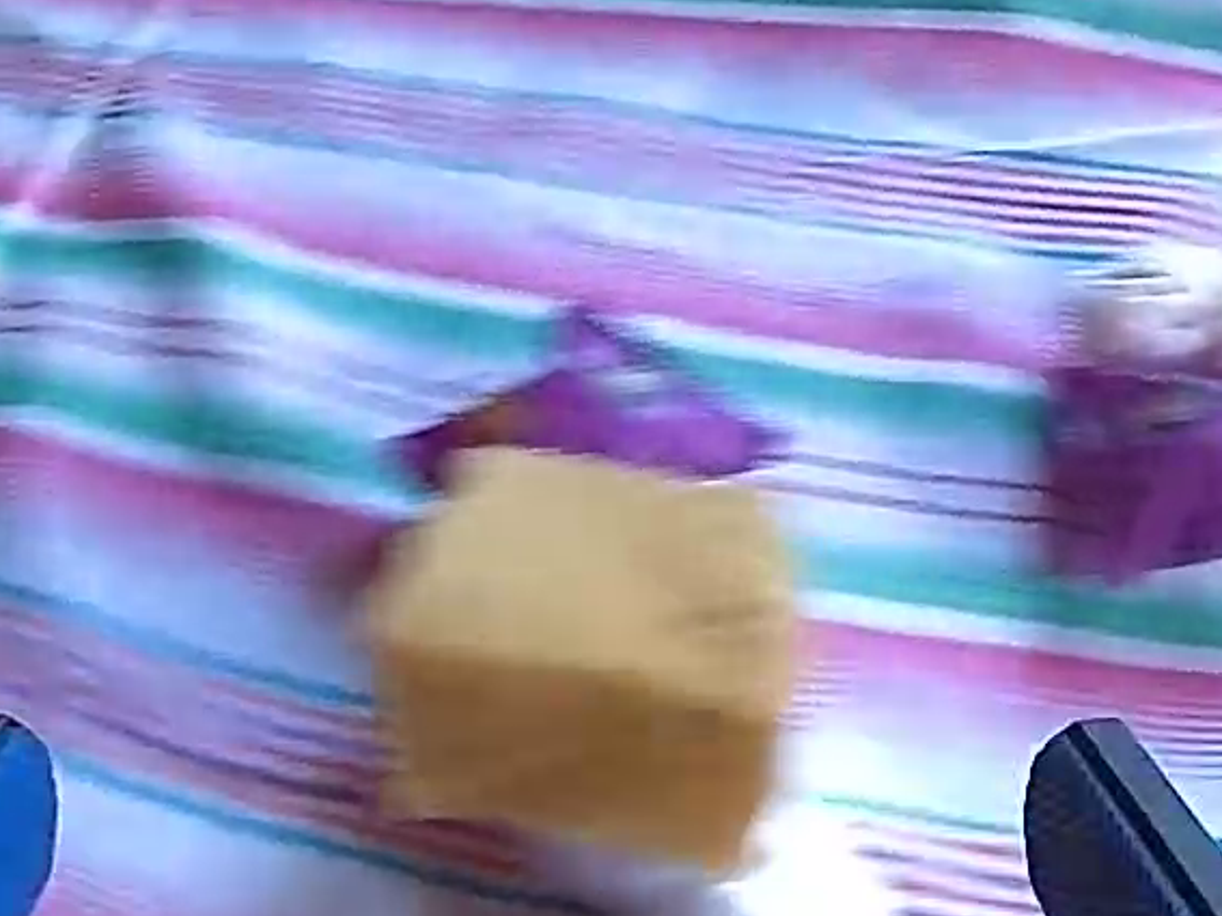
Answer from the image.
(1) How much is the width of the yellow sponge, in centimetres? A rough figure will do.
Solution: 6 cm
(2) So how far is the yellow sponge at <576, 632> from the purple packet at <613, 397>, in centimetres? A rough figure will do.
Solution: 8 cm
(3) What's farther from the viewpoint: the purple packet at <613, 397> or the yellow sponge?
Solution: the purple packet
